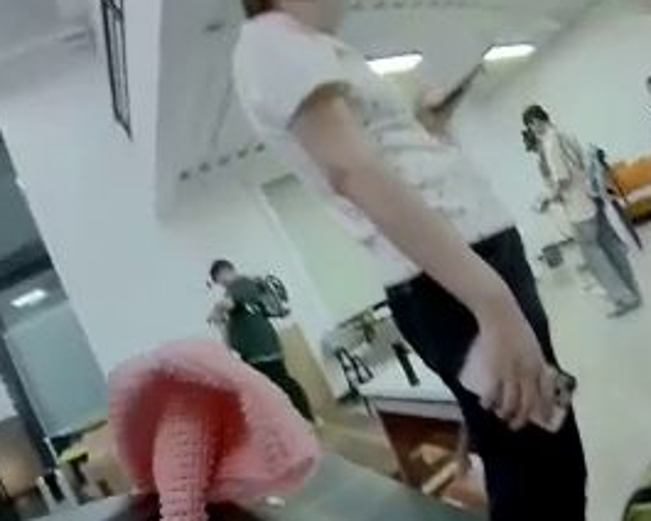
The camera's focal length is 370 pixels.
**Question:** How far is the surface at (x=475, y=156) from where the picture was taken? No need to be exact. Say it as you would aloud.
**Answer:** Five hundred fifty-six centimetres.

**Question:** How far is the surface at (x=11, y=394) away from the surface at (x=406, y=271)? No need to be exact. Say it as you would aloud.
**Answer:** Four hundred seven centimetres.

**Question:** Less than 100 centimetres between the lens and the surface at (x=335, y=485)? (Y/N)
**Answer:** N.

**Question:** In the actual world, the surface at (x=431, y=18) is how far from the surface at (x=138, y=419)? No need to be exact. Say it as you would aloud.
**Answer:** Four hundred twenty-two centimetres.

**Question:** Estimate, in the real 3D scene, the distance from the surface at (x=335, y=485) to the surface at (x=475, y=156). No need to be exact. Say it as you would aloud.
**Answer:** Five hundred one centimetres.

**Question:** The surface at (x=406, y=271) or the surface at (x=431, y=18), farther from camera?
**Answer:** The surface at (x=431, y=18).

**Question:** Need to know the nearer one: the surface at (x=138, y=419) or the surface at (x=30, y=185).
**Answer:** The surface at (x=138, y=419).

**Question:** How much distance separates the camera from the surface at (x=11, y=394)? No need to be exact. Say it as you would aloud.
**Answer:** Two hundred sixty-seven centimetres.

